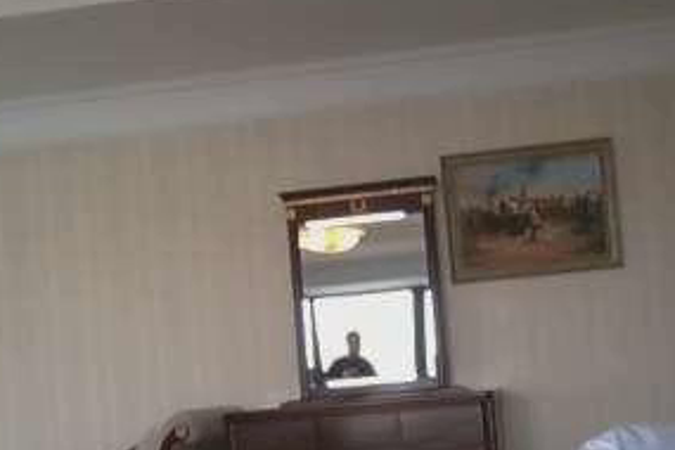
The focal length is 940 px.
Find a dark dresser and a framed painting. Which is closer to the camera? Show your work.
Dark dresser: at (422, 446), depth ~ 383.6 cm
Framed painting: at (529, 209), depth ~ 425.8 cm
Depths: 383.6 < 425.8
Closer to the camera: dark dresser
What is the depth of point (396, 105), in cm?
433.3
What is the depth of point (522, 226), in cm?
426.1
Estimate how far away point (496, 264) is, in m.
4.271
